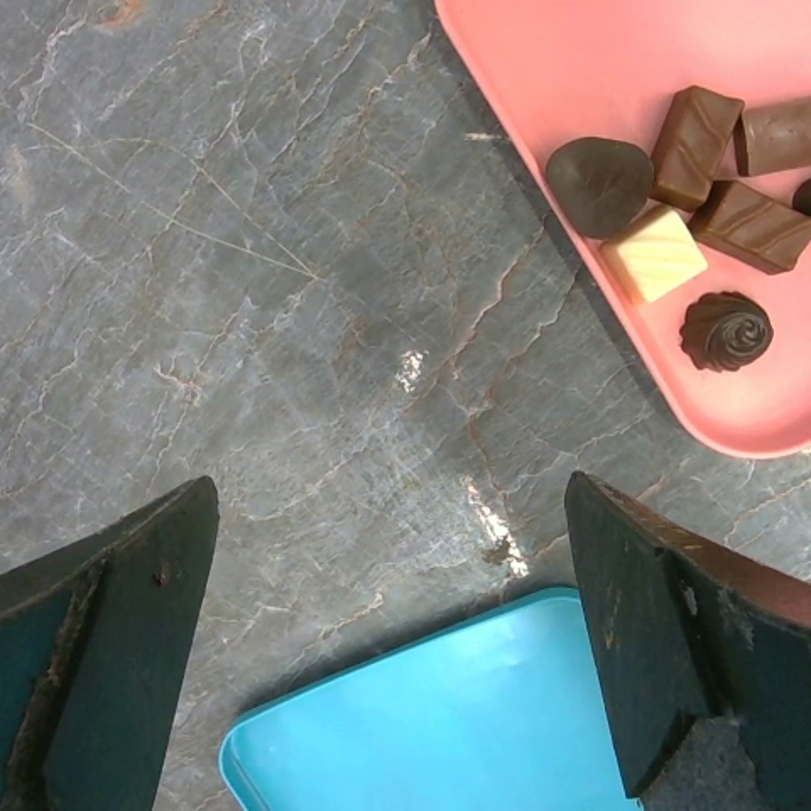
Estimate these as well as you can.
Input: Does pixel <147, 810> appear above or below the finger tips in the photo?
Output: below
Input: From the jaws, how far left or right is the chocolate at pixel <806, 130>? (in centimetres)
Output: 13.1 centimetres to the right
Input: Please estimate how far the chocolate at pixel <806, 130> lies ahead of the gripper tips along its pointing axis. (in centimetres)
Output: ~11.8 centimetres
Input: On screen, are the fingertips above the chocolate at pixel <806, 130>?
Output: no
